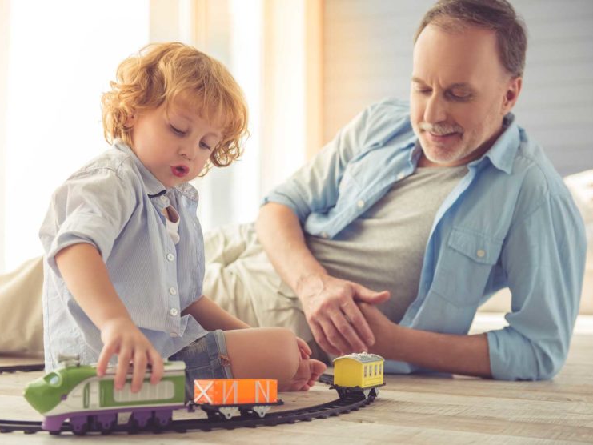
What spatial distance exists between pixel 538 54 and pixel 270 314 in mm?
3492

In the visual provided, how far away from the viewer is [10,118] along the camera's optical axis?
2.34 meters

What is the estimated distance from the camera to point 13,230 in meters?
2.40

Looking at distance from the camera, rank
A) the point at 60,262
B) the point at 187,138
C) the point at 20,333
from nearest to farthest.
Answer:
the point at 60,262, the point at 187,138, the point at 20,333

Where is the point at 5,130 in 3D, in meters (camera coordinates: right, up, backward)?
(-0.86, 0.27, -2.32)

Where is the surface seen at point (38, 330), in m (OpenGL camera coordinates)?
(-0.65, -0.27, -1.98)

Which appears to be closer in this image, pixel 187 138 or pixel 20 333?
pixel 187 138

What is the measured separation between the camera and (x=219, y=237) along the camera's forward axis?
2.29 metres

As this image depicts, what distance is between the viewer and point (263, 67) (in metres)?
4.65

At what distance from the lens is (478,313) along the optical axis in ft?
12.7

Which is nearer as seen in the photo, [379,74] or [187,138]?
[187,138]

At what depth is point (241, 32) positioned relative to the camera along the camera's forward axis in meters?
4.27

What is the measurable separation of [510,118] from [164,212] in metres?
0.96

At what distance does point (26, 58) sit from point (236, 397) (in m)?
1.70

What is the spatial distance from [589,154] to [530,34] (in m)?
0.81

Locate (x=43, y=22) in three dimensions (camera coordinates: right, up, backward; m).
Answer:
(-0.80, 0.63, -2.48)

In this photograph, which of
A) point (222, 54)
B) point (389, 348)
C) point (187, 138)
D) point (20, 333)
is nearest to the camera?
point (187, 138)

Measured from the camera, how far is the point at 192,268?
136 centimetres

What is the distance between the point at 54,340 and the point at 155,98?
1.35ft

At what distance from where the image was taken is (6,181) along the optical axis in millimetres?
2351

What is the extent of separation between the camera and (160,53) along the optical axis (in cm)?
134

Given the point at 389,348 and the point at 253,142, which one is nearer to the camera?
the point at 389,348

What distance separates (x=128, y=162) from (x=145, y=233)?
0.37 feet
